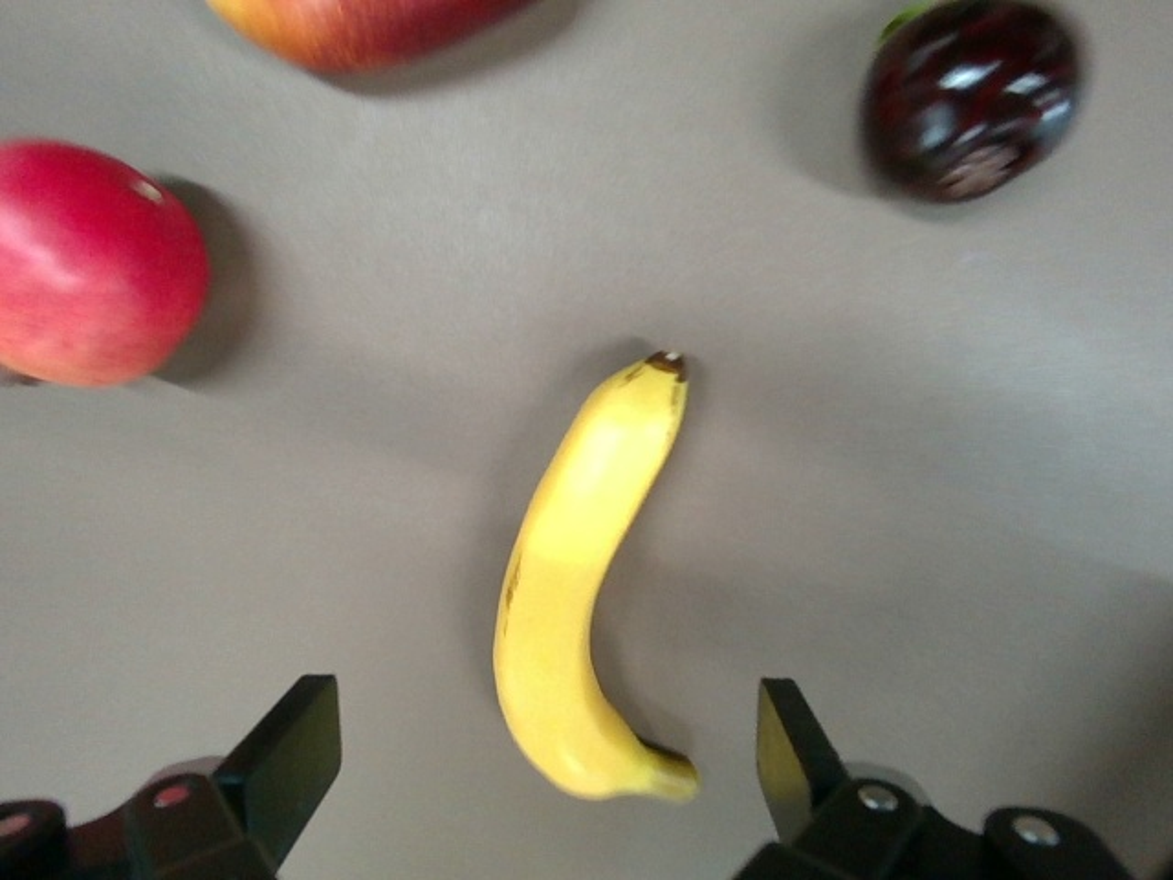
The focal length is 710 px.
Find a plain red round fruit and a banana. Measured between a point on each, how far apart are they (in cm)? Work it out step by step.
Plain red round fruit: at (94, 268), depth ~ 21.6 cm
Banana: at (581, 576), depth ~ 26.2 cm
Difference across the image ~ 18.1 cm
Depth difference = 26.2 - 21.6 = 4.6 cm
Distance = sqrt(difference across the image**2 + depth difference**2) = sqrt(18.1**2 + 4.6**2) = 18.7 cm
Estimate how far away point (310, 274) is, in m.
0.28
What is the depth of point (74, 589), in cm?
32.0
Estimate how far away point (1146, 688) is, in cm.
29.3
